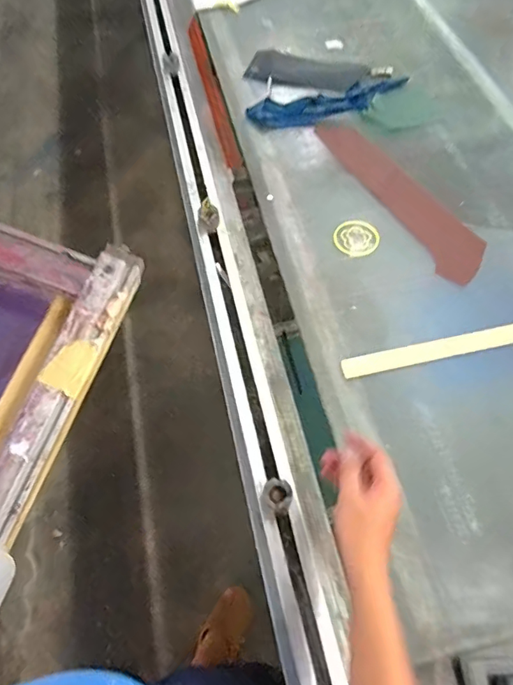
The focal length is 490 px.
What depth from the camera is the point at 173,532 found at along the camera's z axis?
1341 mm

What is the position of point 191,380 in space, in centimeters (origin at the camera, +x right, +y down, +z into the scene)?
(-20.7, 12.1, 156.0)

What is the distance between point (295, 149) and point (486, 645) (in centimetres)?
87.7

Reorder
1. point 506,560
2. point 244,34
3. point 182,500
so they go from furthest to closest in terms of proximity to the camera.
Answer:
point 182,500, point 244,34, point 506,560

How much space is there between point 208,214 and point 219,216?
0.063 feet

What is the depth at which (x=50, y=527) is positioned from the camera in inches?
51.72

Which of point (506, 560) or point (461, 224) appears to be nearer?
point (506, 560)

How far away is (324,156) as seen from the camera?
98.6cm

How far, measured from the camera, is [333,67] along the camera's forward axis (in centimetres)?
110.2

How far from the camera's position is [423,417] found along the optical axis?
70.7 cm

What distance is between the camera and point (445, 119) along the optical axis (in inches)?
40.14

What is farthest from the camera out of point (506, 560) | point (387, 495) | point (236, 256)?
point (236, 256)

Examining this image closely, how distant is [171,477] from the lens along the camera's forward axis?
56.17 inches

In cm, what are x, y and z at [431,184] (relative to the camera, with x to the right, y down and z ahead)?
(33.6, -30.4, 93.8)

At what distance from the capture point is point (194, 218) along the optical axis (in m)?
0.870

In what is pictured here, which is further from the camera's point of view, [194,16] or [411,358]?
[194,16]

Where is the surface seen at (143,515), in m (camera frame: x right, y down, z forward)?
(-0.320, 0.491, 1.382)

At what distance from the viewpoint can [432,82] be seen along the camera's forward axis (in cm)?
106.2

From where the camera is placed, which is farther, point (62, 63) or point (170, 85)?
point (62, 63)

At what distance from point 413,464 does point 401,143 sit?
660mm

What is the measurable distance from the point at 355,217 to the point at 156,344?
37.34 inches

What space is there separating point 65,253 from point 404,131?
0.811 meters

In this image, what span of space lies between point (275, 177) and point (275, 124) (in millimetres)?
146
